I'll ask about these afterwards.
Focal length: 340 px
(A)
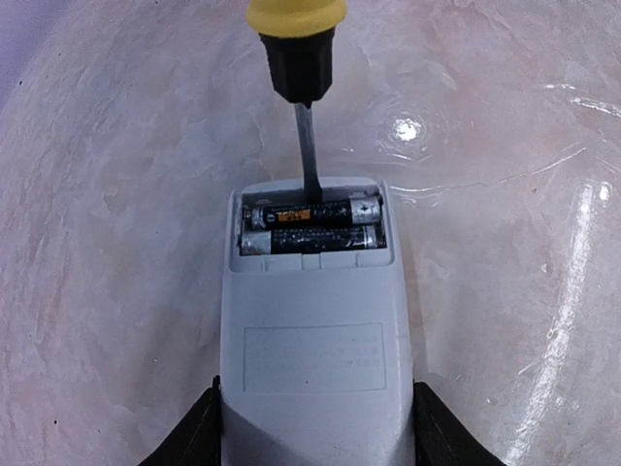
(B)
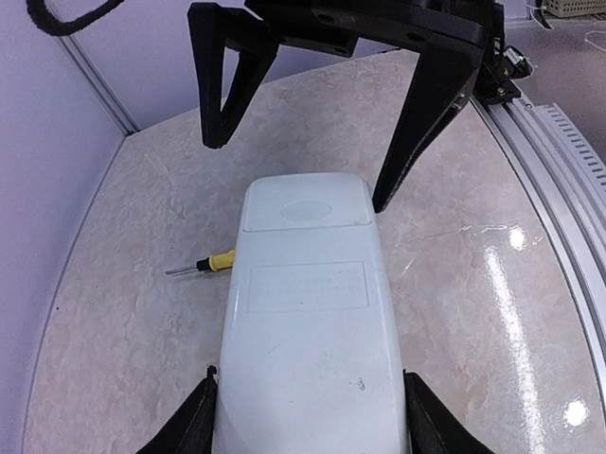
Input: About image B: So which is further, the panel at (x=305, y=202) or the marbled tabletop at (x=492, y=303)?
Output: marbled tabletop
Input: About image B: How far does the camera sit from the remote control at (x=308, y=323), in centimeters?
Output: 9.4
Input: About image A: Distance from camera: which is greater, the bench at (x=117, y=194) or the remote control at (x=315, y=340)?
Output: bench
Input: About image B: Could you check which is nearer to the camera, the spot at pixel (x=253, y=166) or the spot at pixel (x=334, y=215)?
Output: spot at pixel (x=334, y=215)
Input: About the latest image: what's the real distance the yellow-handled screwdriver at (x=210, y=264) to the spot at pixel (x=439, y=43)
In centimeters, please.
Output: 32.8
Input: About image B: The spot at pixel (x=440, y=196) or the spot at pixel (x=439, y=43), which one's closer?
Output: spot at pixel (x=439, y=43)
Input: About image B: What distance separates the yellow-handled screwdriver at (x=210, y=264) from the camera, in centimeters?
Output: 36.9
